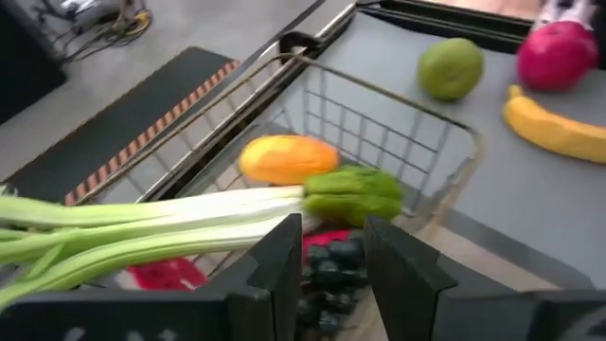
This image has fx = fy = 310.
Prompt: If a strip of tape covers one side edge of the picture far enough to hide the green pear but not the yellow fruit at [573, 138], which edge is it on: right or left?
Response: left

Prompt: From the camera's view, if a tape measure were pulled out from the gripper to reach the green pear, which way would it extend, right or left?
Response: right

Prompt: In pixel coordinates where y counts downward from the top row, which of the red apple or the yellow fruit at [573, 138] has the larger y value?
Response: the yellow fruit

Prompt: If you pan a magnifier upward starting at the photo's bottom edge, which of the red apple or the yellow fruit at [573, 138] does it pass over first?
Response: the yellow fruit

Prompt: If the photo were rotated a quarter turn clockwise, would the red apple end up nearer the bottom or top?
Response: bottom

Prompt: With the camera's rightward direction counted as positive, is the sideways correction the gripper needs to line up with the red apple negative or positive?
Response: positive

